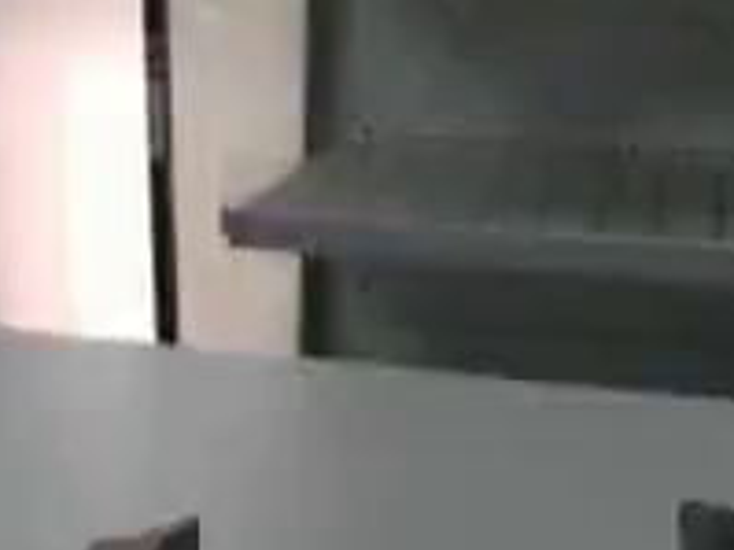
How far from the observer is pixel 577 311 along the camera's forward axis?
4.941ft

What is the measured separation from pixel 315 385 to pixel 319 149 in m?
0.986

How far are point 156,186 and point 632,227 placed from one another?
446 mm

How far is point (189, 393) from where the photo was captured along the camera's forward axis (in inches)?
23.23

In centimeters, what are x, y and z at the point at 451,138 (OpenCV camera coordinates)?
(10.6, -16.8, 150.8)

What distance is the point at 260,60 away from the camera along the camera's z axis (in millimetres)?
1786

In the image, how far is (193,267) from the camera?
74.06 inches

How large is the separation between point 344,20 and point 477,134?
0.216m

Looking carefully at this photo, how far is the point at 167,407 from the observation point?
1.869 ft

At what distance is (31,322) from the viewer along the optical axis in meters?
2.046

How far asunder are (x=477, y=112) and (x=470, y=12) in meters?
0.121

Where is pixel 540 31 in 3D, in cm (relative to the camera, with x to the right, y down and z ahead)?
(20.8, -29.0, 145.5)

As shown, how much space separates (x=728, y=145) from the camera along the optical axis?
1435mm

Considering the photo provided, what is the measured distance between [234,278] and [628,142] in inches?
26.11

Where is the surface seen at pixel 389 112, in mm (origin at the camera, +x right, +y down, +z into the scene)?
(29, -203, 1535)

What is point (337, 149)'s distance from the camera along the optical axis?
1.471 meters

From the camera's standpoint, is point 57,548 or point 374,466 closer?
point 57,548

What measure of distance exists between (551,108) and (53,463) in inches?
42.01

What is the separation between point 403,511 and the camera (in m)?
0.470
